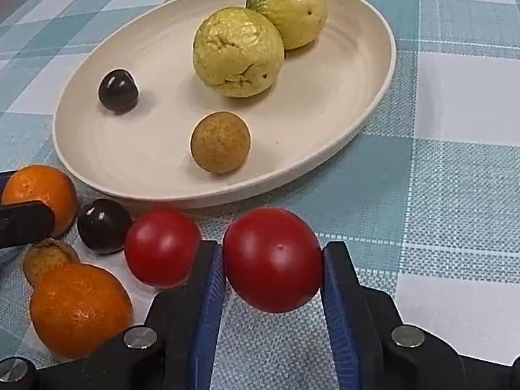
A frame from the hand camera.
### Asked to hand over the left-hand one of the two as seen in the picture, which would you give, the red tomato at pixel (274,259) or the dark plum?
the dark plum

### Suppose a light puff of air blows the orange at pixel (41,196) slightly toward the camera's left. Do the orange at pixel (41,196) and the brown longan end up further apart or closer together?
further apart

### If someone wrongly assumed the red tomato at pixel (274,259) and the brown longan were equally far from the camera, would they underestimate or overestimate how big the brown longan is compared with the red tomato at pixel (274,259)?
underestimate

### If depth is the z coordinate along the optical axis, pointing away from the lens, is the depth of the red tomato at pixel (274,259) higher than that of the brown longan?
no

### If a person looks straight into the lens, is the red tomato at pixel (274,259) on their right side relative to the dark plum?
no

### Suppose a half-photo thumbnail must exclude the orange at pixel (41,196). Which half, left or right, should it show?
right

